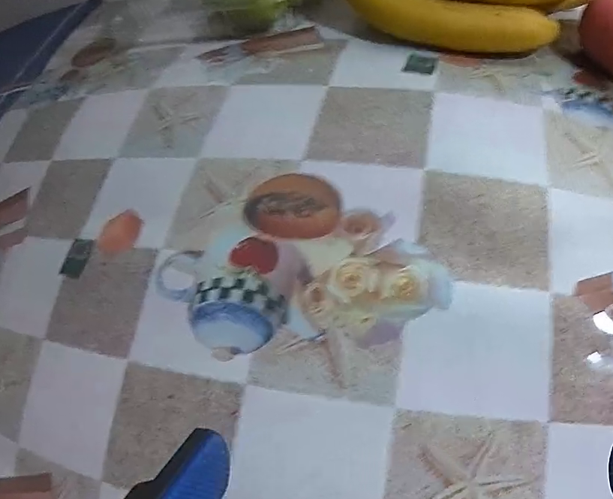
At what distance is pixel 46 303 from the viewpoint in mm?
247

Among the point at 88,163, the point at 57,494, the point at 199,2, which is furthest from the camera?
the point at 199,2

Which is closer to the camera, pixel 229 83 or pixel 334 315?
pixel 334 315

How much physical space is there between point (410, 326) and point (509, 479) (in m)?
0.080

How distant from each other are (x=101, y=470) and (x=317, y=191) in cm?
18.0

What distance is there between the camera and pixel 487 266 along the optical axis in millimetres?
205

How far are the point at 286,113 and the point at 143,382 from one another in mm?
174

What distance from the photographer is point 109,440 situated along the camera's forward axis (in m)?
0.199

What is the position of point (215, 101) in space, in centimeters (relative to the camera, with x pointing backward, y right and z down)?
(-29.6, -6.4, -9.8)

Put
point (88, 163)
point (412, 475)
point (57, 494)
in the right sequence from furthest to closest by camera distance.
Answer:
point (88, 163), point (57, 494), point (412, 475)

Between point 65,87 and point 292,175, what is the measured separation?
26.2 cm

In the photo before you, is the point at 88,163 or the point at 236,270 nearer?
the point at 236,270

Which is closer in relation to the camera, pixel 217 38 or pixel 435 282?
pixel 435 282

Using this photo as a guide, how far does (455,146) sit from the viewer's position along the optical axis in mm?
242

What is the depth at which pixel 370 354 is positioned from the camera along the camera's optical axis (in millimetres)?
196

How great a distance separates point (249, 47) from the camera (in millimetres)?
325

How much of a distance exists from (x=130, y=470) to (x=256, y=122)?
8.06 inches

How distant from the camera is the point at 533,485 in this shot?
0.502 ft

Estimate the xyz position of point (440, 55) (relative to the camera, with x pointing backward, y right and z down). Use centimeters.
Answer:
(-28.5, 8.4, -13.3)

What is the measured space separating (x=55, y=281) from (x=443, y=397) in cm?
22.9

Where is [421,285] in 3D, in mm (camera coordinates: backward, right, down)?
(-207, 53, 16)

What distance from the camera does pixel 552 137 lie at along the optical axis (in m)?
0.235

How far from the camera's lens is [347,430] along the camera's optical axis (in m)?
0.182
